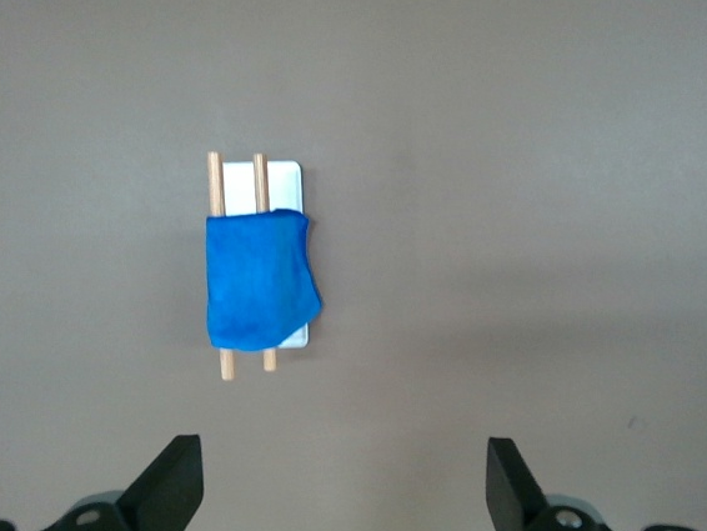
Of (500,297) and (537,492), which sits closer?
(537,492)

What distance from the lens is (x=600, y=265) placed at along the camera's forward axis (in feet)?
2.056

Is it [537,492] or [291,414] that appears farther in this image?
[291,414]

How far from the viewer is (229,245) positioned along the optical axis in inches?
20.07

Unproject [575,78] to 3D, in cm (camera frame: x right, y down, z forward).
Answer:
(28.2, -23.8, 60.9)

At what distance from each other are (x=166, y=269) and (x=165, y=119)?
0.630ft

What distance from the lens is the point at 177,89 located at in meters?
0.629

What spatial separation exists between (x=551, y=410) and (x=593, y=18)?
20.19 inches

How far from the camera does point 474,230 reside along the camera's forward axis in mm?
629

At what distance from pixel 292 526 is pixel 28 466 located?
0.376 metres

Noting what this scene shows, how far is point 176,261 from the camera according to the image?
2.123 feet

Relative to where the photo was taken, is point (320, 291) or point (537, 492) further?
point (320, 291)

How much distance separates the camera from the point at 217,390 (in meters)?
0.659

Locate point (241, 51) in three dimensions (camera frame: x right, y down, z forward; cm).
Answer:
(-14.0, -26.8, 62.2)

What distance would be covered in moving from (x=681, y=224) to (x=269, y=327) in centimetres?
54.6

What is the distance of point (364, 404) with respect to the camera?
0.653m

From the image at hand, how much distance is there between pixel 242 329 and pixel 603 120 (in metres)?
0.516

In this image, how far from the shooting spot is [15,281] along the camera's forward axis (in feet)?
2.151

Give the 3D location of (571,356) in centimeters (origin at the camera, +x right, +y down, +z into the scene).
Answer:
(29.6, 12.4, 63.8)

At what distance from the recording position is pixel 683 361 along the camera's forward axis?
2.075 feet

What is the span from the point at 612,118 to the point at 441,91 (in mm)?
223
